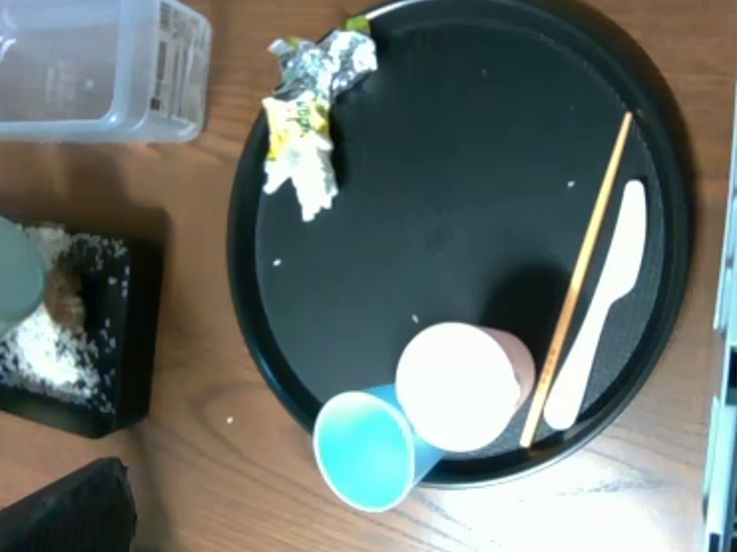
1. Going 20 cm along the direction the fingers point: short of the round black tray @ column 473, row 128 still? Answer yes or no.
Yes
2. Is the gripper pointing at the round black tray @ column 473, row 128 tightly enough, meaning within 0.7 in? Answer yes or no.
No
